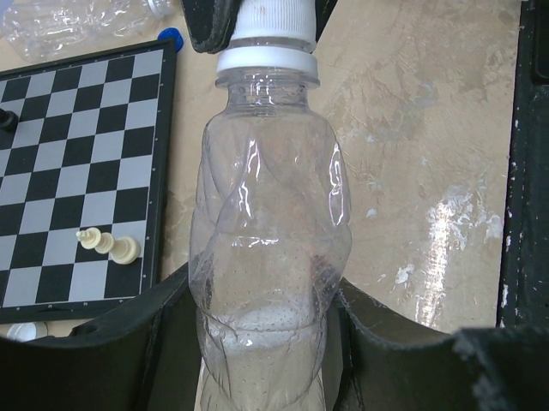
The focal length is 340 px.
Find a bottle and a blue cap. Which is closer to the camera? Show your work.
Bottle: pixel (271, 233), depth ~ 8.7 cm
Blue cap: pixel (168, 33), depth ~ 40.7 cm
Compare the depths: 8.7 < 40.7
Answer: bottle
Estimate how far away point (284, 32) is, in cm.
8.8
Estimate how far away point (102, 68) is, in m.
0.396
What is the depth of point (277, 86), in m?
0.091
